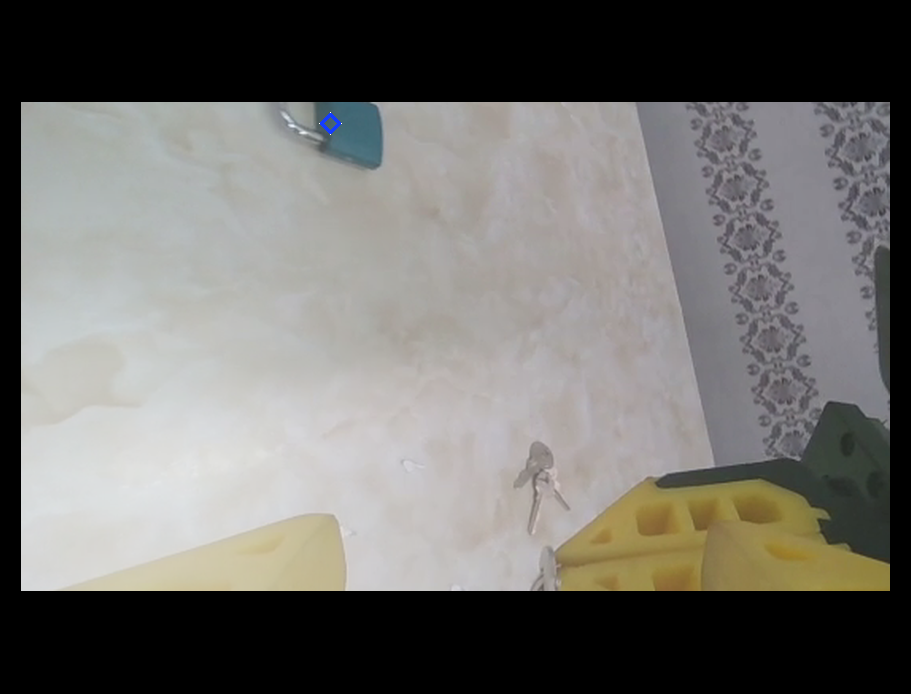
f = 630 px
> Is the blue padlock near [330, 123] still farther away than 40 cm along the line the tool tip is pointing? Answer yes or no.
no
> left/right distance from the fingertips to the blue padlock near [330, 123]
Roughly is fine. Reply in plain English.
The lateral shift required before the jaws line up with the blue padlock near [330, 123] is 10 cm left.
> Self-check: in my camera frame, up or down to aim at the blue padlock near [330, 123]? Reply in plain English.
In the wrist camera image, pointing straight at the blue padlock near [330, 123] requires the gripper to move up.
